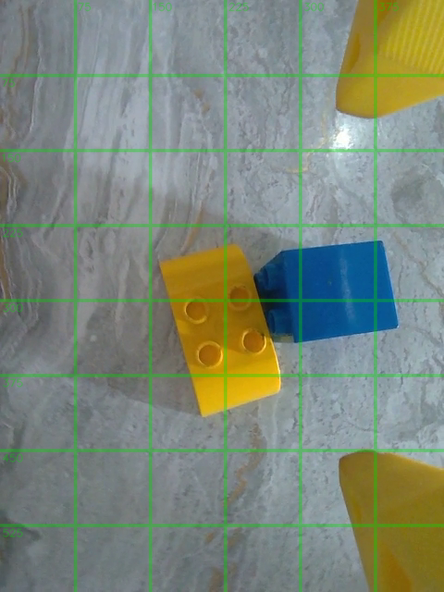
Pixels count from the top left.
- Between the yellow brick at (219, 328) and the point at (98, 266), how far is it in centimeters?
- 5.7 cm
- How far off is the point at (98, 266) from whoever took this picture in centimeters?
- 14.6 cm
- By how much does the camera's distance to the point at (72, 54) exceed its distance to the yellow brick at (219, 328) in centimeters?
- 3.0 cm
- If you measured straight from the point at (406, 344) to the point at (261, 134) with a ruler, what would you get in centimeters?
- 11.3 cm
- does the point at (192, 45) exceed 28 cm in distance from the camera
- nope
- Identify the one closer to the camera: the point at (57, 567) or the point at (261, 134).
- the point at (57, 567)
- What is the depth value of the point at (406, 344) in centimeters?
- 15.8 cm
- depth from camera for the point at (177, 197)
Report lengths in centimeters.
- 15.4 cm
